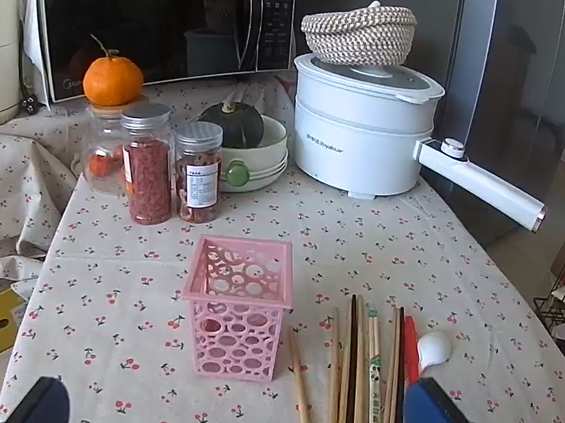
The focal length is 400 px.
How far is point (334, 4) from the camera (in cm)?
73.9
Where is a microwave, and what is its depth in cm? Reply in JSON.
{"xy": [189, 8], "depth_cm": 55.4}
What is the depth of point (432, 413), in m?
0.092
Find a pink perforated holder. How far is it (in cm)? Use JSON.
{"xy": [239, 331], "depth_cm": 29.9}
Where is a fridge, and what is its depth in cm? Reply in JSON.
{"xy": [514, 17], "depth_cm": 47.8}
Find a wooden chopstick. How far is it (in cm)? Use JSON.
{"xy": [293, 351], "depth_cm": 36.3}
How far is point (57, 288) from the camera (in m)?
0.409
